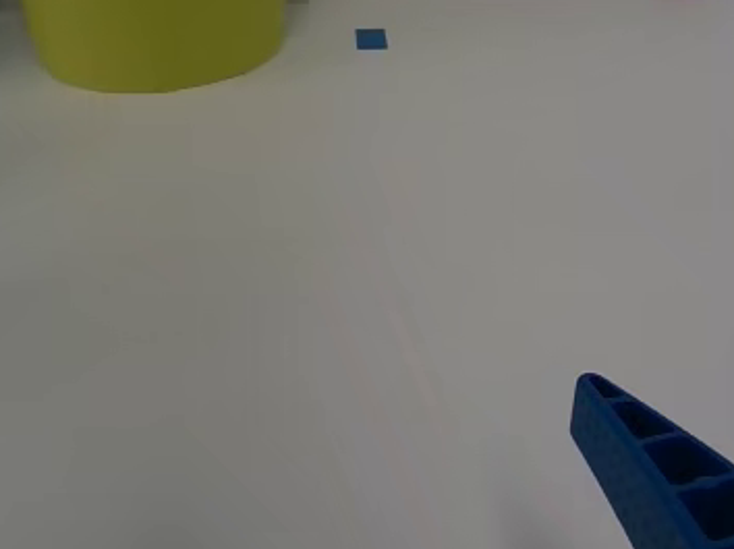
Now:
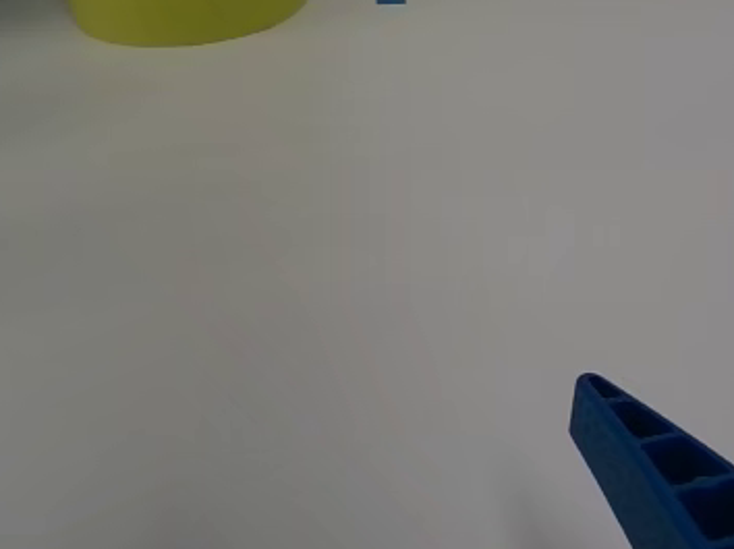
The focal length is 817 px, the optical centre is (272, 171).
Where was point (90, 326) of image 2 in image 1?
[30, 412]
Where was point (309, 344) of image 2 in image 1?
[274, 438]
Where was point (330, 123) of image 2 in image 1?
[305, 178]
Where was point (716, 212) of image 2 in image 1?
[720, 284]
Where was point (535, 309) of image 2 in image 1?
[526, 398]
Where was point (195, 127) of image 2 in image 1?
[161, 181]
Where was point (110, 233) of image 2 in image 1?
[62, 301]
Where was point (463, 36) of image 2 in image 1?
[447, 84]
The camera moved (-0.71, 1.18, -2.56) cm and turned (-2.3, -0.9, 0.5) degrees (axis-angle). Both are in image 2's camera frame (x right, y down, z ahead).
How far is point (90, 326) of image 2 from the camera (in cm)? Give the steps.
Match in image 1: (30, 412)
Lens distortion: small
Corrected for the turn = (30, 412) rotated by (2.3, 0.9, -0.5) degrees = (48, 378)
Shift in y = 378 - 326 = 52 px
Pixels from centre = 378 - 171 = 207 px
Depth = (focal length * move down - pixels from centre * move ahead) / shift = (817 * 1.18 - 207 * (-2.56)) / 52 = (964.06 - (-529.92)) / 52 = 1493.98 / 52 = 28.7 cm
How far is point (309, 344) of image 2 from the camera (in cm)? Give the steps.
Match in image 1: (274, 438)
Lens distortion: small
Corrected for the turn = (274, 438) rotated by (2.3, 0.9, -0.5) degrees = (289, 402)
Shift in y = 402 - 344 = 58 px
Pixels from centre = 402 - 171 = 231 px
Depth = (focal length * move down - pixels from centre * move ahead) / shift = (817 * 1.18 - 231 * (-2.56)) / 58 = (964.06 - (-591.36)) / 58 = 1555.42 / 58 = 26.8 cm
